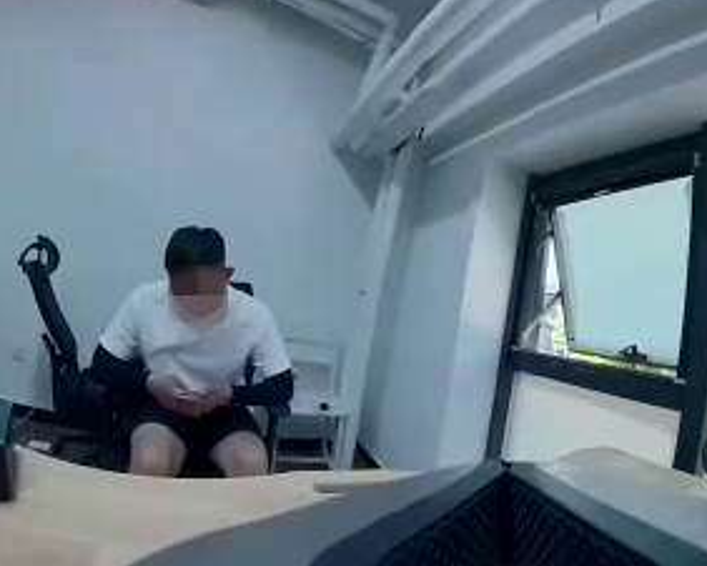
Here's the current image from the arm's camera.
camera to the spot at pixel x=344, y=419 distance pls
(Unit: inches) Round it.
82 inches
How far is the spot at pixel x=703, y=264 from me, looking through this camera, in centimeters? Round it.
76 centimeters
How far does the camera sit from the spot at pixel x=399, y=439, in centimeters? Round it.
194 centimeters
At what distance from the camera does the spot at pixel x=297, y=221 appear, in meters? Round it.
2.48 meters
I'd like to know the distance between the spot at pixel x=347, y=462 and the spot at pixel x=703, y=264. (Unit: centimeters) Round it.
198 centimeters
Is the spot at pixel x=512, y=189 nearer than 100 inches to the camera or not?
yes
